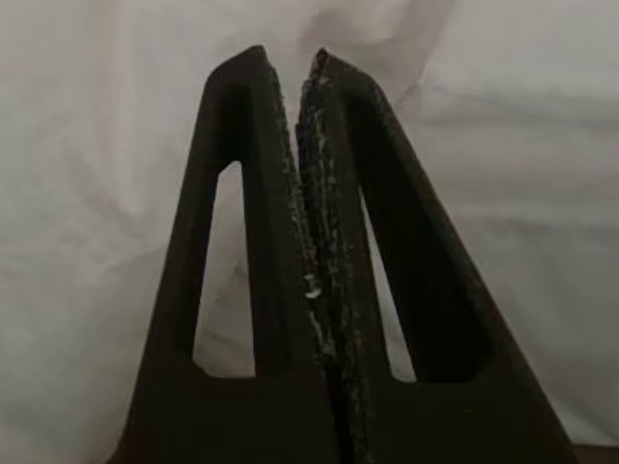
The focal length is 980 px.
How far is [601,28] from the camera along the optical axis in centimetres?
39.3

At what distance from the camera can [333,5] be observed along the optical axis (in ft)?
1.118

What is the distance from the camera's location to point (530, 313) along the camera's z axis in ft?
1.487

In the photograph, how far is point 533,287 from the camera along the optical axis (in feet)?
1.455

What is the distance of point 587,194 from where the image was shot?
0.412 metres

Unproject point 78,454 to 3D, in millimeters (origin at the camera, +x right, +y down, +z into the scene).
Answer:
(-89, 84, 377)

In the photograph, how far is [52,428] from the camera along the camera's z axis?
36.0cm

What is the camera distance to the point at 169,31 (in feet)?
1.086

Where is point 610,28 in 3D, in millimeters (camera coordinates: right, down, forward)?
(119, -82, 394)

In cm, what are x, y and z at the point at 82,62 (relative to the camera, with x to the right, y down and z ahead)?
(-7.8, -5.8, 32.6)

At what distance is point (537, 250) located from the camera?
0.429 m

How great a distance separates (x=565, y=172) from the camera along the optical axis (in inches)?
15.99

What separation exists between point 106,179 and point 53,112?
0.029 m
